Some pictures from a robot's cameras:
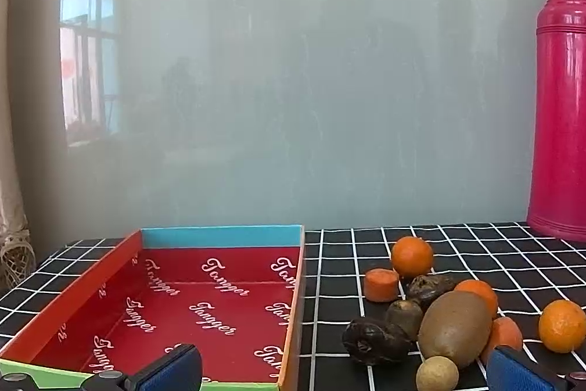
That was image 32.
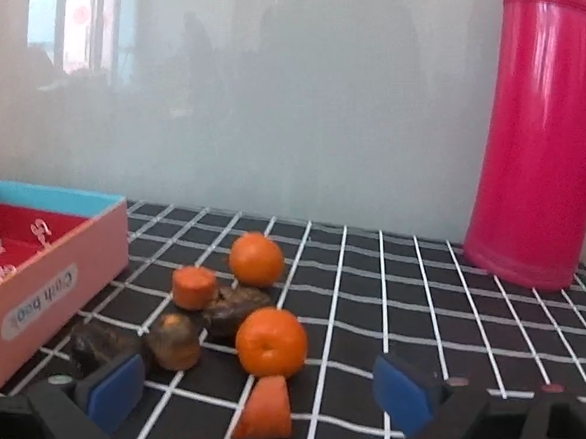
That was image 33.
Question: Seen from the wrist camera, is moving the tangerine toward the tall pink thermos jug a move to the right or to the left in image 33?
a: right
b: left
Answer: a

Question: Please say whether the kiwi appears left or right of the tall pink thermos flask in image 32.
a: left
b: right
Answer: a

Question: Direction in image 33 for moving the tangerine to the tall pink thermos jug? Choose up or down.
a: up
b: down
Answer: a

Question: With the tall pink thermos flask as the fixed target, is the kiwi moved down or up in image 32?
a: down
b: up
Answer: b

